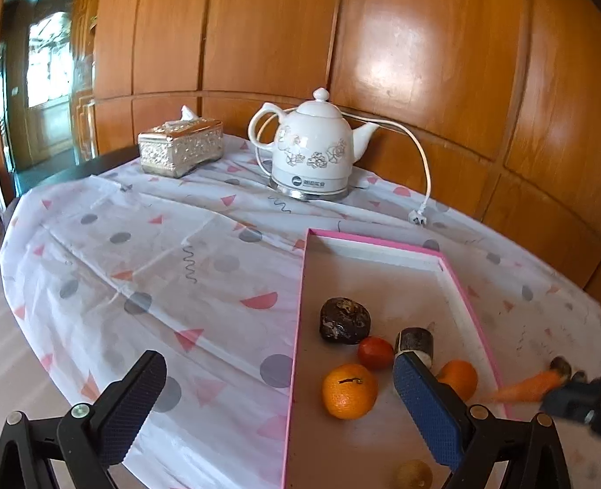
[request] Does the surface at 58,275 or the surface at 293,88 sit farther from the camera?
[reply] the surface at 293,88
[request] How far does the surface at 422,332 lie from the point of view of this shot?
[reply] 206 mm
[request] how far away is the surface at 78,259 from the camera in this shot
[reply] 265 mm
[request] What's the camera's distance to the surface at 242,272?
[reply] 295 mm
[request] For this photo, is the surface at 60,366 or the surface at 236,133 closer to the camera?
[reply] the surface at 60,366
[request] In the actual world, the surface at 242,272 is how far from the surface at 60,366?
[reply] 226 mm
